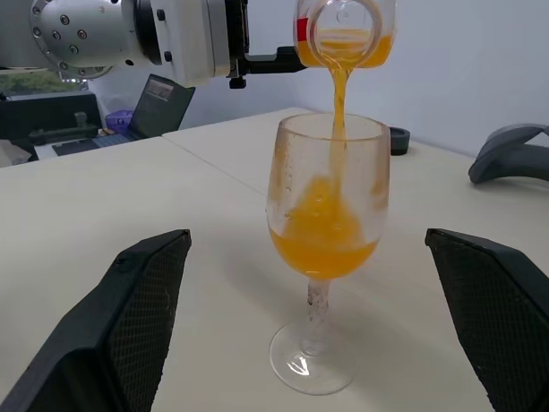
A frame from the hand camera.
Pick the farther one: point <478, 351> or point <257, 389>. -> point <257, 389>
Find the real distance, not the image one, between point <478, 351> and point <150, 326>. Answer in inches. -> 3
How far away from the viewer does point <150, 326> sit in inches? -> 3
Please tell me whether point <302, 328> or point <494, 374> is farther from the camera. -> point <302, 328>
